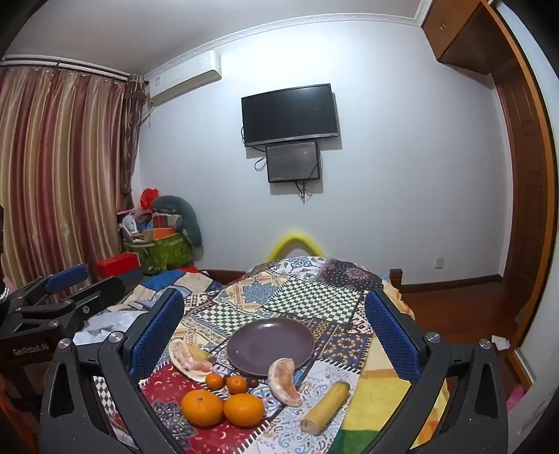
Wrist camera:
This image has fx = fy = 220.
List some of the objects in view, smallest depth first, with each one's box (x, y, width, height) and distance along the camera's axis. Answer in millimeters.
1. orange fruit: [224, 393, 41, 34]; 231 mm
2. orange fruit: [226, 375, 22, 20]; 304 mm
3. orange fruit: [205, 373, 19, 17]; 316 mm
4. peeled pomelo segment: [268, 358, 34, 49]; 328 mm
5. purple plate: [226, 318, 88, 58]; 436 mm
6. red box: [96, 252, 45, 26]; 1085 mm
7. black wall-mounted television: [241, 84, 98, 62]; 1415 mm
8. white air conditioner: [149, 50, 73, 55]; 1472 mm
9. green bag: [124, 233, 69, 42]; 1612 mm
10. yellow curved tube: [267, 232, 57, 30]; 1691 mm

